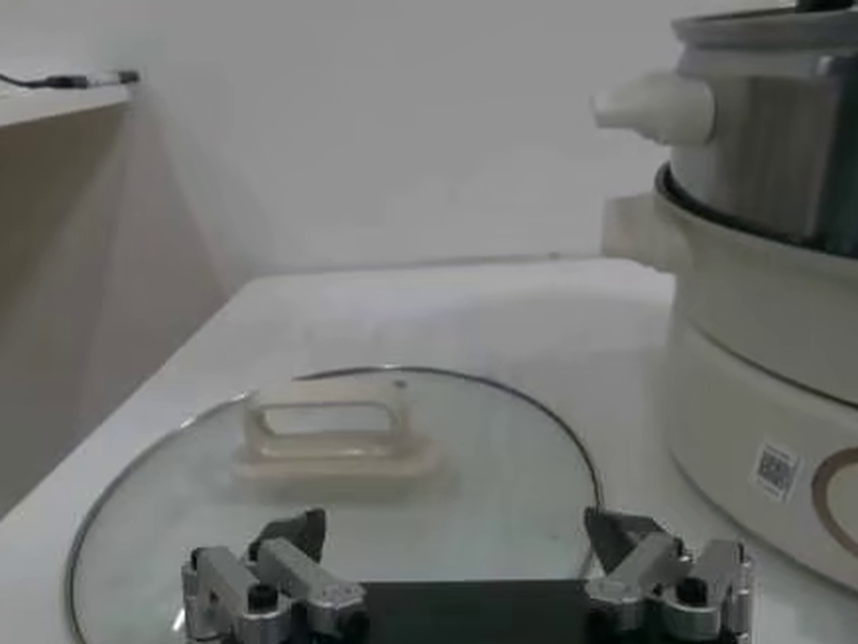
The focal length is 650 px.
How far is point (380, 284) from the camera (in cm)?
65.6
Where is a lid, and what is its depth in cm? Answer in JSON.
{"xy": [453, 489], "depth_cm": 35.5}
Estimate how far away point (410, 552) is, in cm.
31.7
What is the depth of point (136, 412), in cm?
47.6
